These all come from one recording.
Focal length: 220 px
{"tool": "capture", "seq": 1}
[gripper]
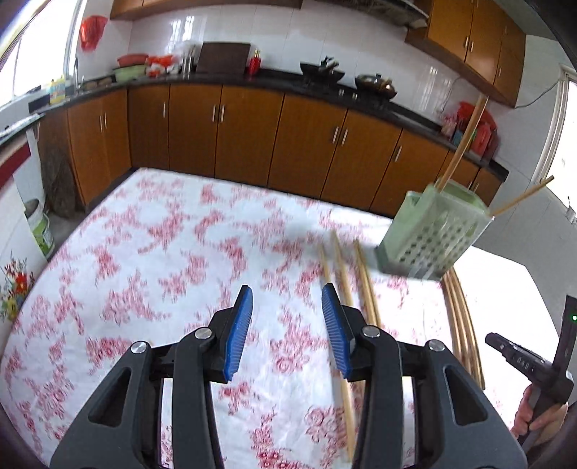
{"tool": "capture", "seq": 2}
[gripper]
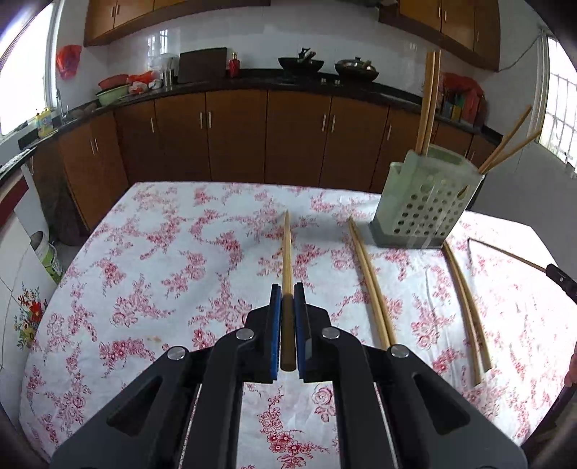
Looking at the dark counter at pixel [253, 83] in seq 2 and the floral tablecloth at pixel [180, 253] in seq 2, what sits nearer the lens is the floral tablecloth.
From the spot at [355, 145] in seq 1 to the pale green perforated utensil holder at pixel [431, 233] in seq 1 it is 1182 millimeters.
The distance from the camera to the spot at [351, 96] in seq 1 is 1232 millimeters.
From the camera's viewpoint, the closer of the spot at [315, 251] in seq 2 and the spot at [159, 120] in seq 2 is the spot at [315, 251] in seq 2.
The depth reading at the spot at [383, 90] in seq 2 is 1468 millimeters.
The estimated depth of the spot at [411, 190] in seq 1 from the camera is 1404 millimeters.
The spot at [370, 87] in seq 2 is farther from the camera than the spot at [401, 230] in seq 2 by 1187 millimeters.
